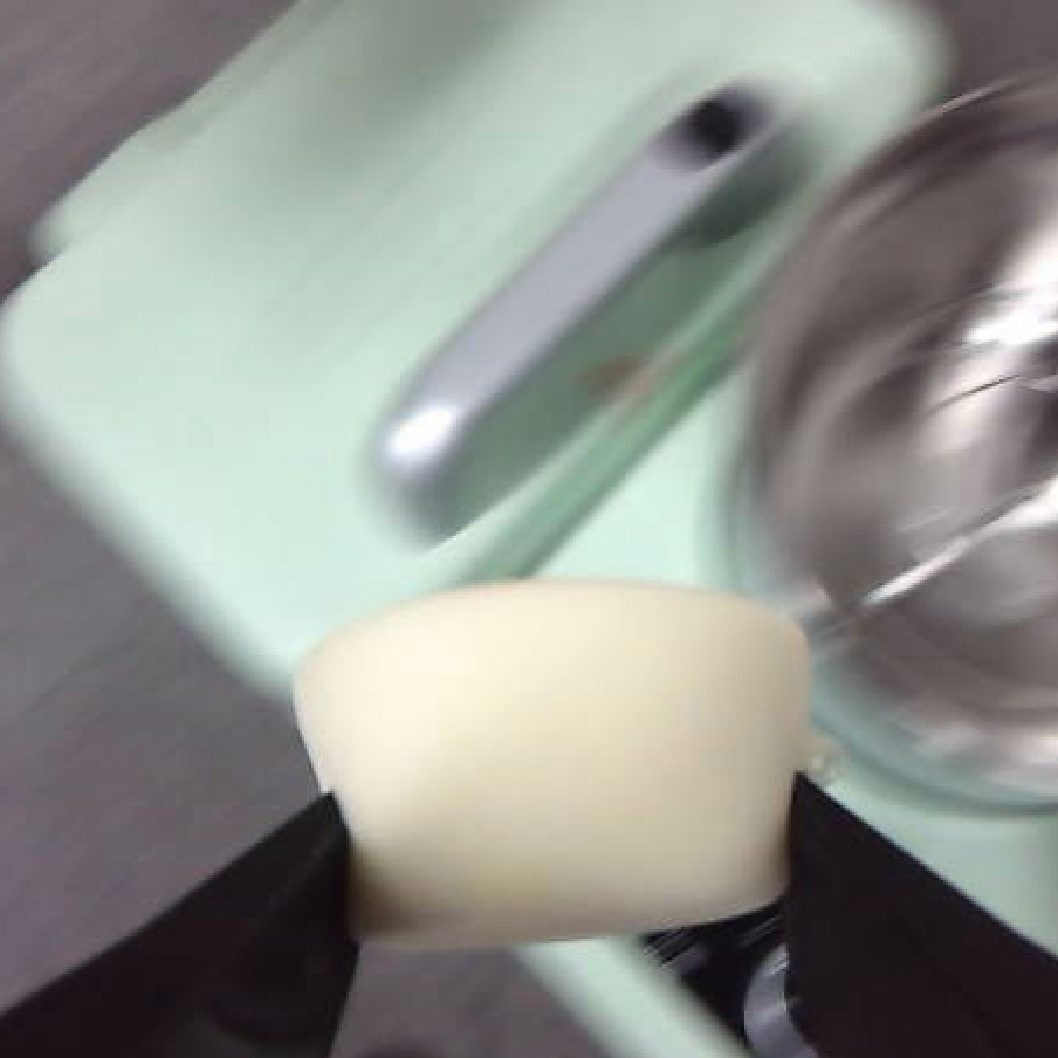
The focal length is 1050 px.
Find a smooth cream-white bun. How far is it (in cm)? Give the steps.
Location: (558, 759)
Endpoints: (322, 781), (811, 734)
Size in the image = sqrt((811 - 322)**2 + (781 - 734)**2) = 491 px
True size ~ 5.5 cm
Distance from the camera = focal length * true size / size in the image = 1050 * 5.5 / 491 = 11.8 cm
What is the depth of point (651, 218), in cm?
25.1
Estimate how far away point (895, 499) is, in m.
0.265
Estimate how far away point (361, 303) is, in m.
0.296
